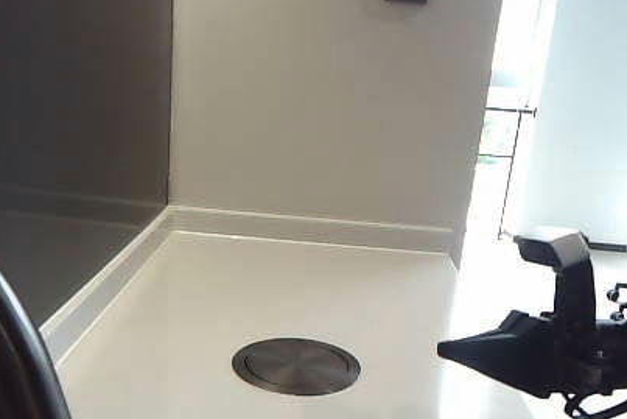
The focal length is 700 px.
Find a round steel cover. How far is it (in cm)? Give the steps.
Position in the image: (296, 363)
Endpoints: (232, 367), (360, 367)
Apparent span = 360 - 232 = 128 px
Real span: about 16.3 cm
Distance from the camera = focal length * real span / apparent span = 700 * 16.3 / 128 = 89.1 cm
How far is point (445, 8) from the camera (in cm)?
126.8
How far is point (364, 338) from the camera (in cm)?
99.6
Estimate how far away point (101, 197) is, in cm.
99.8
